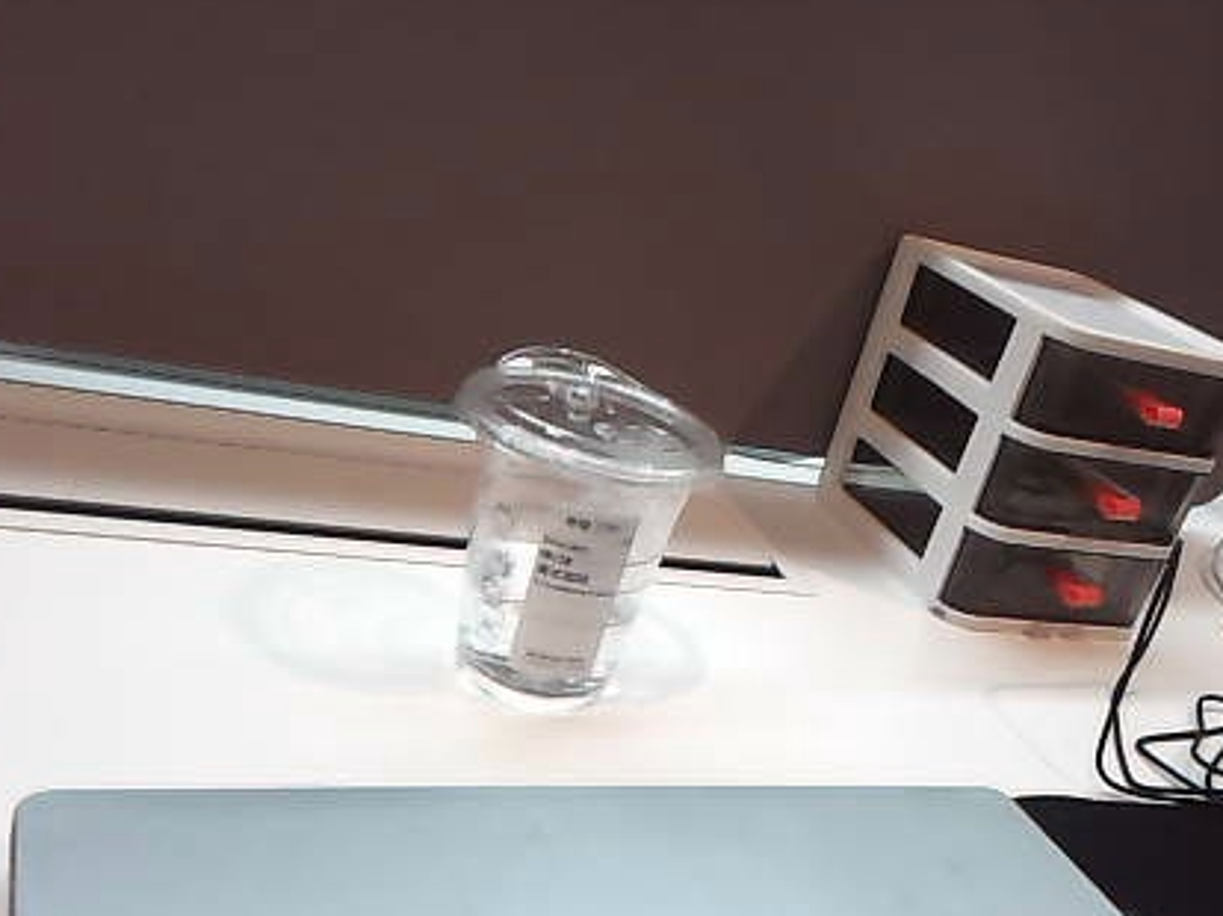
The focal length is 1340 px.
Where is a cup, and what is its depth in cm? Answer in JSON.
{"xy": [592, 459], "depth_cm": 43.6}
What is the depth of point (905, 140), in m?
0.711
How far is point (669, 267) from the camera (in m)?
0.702
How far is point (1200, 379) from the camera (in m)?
0.653
